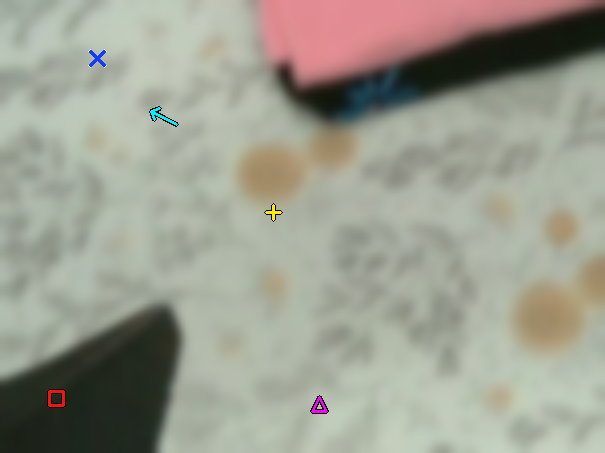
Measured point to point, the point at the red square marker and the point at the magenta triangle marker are 13 inches apart.
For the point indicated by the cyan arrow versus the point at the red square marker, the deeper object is the point indicated by the cyan arrow.
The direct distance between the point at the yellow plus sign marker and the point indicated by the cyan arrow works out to 4 inches.
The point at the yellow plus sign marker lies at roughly 18 inches from the camera.
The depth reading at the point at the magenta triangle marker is 17 inches.
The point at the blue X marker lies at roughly 20 inches from the camera.
